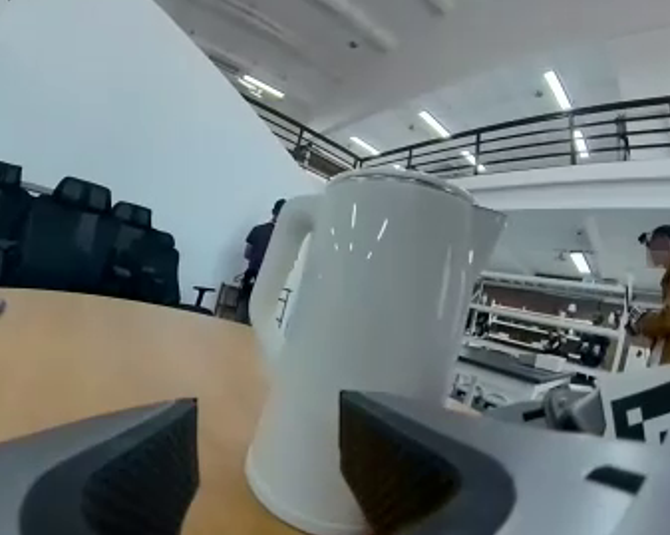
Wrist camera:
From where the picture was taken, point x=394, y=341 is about 19.3 cm away.
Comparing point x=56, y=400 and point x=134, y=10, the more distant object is point x=134, y=10.
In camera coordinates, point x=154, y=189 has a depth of 254.6 cm.
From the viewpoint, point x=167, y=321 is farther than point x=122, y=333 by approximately 19.5 cm.
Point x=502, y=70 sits 479.9 cm from the camera.
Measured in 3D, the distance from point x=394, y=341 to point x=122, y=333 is 48.4 cm.
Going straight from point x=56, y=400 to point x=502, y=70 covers 686.3 cm.
